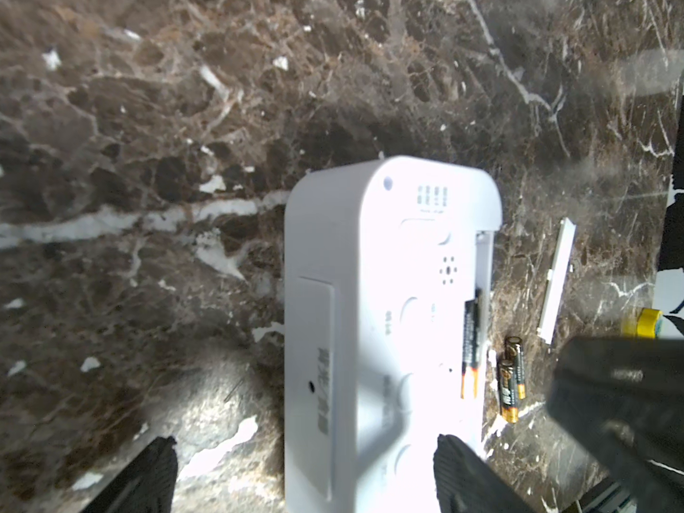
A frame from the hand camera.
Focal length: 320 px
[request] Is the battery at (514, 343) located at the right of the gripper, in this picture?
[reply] yes
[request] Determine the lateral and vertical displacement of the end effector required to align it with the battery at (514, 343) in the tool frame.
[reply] right 15.2 centimetres and down 6.0 centimetres
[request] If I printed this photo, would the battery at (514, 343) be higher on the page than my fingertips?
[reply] yes
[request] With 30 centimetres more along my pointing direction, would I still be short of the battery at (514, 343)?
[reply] no
